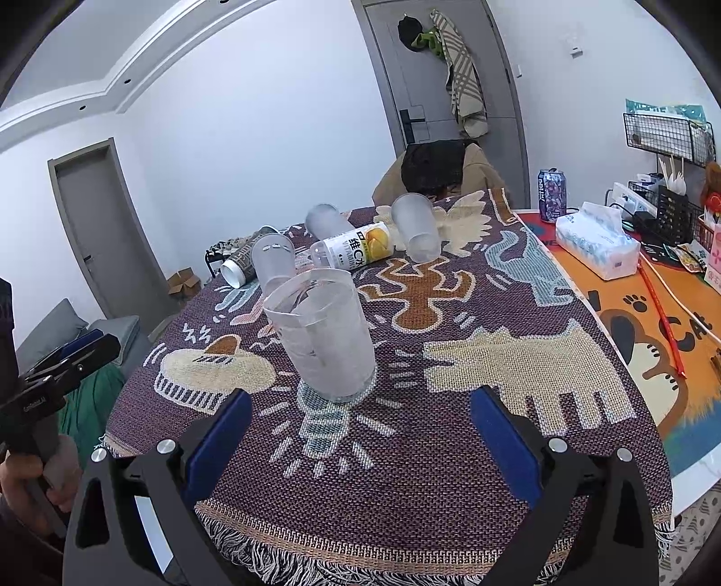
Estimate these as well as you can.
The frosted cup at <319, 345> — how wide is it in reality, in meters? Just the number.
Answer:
0.068
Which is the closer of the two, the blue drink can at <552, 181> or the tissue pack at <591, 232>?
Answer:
tissue pack
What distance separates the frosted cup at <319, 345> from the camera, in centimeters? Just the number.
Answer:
19.4
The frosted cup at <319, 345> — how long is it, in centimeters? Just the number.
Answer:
11.6
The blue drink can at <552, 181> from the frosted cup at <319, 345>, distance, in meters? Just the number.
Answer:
0.549
